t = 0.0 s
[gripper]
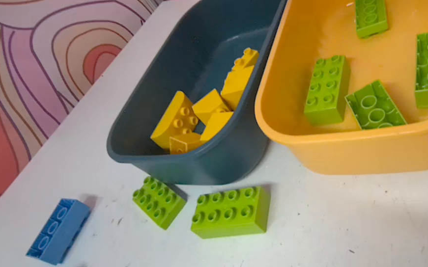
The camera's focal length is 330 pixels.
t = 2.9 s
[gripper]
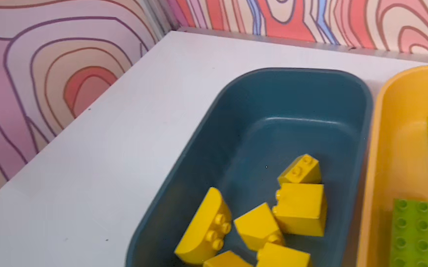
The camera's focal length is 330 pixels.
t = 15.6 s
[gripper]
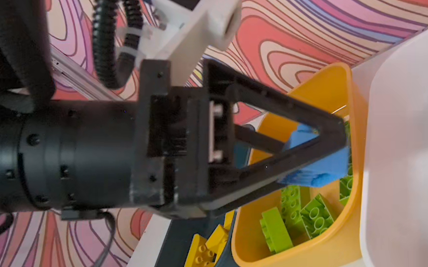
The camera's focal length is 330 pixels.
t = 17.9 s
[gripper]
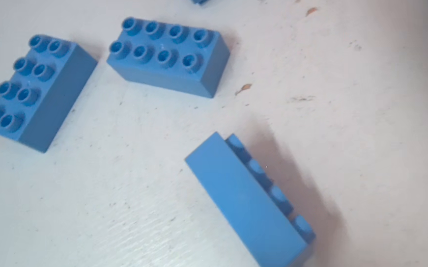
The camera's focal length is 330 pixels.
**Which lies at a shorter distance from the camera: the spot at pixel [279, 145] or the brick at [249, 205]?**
the brick at [249, 205]

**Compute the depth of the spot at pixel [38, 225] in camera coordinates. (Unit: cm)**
approx. 21.1 cm

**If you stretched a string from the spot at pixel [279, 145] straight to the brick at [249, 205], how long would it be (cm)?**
approx. 4.8 cm

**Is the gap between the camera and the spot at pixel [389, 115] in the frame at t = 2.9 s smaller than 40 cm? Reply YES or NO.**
YES

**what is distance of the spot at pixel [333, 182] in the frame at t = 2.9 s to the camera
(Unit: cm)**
approx. 31.0 cm

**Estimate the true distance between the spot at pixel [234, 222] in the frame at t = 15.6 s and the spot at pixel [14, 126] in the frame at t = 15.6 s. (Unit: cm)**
approx. 24.9 cm

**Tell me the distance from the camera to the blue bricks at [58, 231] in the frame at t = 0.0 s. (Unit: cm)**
approx. 40.4 cm

